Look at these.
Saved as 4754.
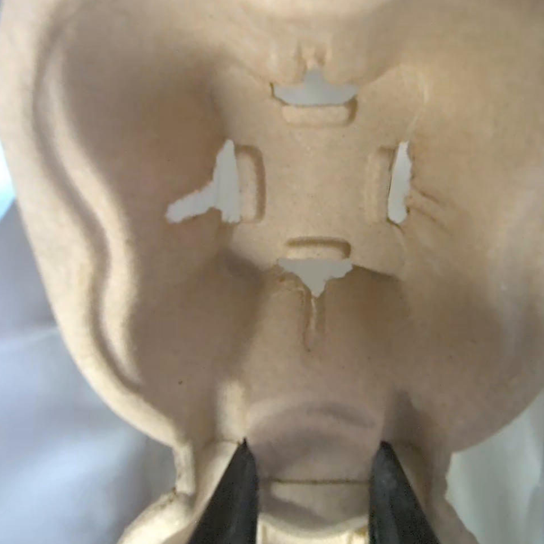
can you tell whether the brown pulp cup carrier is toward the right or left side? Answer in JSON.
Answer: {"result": "right"}
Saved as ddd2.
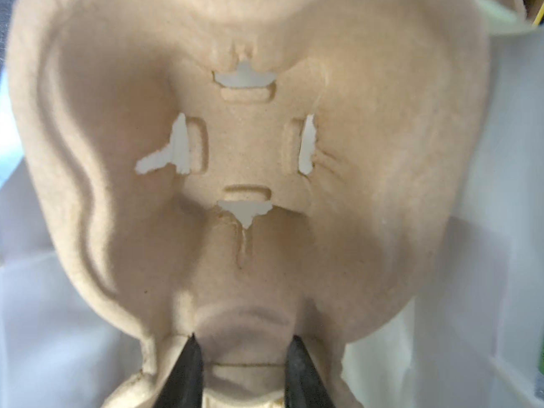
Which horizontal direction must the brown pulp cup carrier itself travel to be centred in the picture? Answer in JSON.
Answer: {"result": "left"}
